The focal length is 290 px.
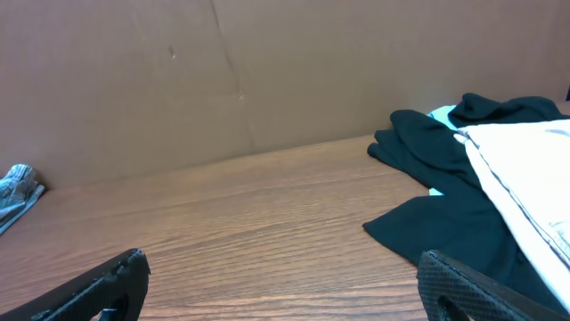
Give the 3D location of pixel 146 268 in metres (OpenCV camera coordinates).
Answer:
(-0.046, 0.037, 0.097)

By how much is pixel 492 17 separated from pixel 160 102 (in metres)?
0.66

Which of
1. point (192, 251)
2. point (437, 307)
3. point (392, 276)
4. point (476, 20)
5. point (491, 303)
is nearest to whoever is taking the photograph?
point (491, 303)

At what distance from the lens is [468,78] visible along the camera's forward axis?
58.1cm

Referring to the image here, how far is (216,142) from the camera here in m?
0.65

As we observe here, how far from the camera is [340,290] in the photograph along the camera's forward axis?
0.29 metres

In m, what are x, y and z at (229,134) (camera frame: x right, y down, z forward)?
(-0.116, -0.055, 0.635)

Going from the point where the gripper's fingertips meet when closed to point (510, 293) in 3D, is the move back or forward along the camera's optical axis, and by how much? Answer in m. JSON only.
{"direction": "back", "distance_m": 0.032}

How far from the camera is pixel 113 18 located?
51.6 cm

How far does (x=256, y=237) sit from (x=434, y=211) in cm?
22.9

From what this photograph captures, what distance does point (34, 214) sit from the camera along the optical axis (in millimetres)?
609

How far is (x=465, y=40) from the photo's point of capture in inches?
21.46

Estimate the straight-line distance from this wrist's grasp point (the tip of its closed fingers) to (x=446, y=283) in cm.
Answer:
4.8

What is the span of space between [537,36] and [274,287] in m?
0.66

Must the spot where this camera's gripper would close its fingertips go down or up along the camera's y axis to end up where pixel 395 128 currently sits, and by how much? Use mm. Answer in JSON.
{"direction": "up", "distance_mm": 92}

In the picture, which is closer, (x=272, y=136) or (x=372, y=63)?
(x=372, y=63)

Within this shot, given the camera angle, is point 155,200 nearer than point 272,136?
Yes

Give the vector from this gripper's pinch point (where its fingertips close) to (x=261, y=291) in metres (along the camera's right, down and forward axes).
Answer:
(-0.023, 0.109, 0.219)

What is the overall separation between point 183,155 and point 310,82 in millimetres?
326

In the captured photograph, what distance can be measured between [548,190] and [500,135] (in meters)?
0.14

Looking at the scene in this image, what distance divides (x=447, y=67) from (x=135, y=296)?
0.65 m

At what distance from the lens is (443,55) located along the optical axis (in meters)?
0.56

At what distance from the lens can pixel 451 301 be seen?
7.9cm

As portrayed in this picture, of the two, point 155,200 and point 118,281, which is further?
point 155,200

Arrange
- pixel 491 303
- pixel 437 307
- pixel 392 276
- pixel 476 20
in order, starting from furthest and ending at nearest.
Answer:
pixel 476 20
pixel 392 276
pixel 437 307
pixel 491 303

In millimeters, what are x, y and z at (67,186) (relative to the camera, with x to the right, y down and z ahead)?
(-530, 67, 705)

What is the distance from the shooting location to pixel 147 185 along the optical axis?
626mm
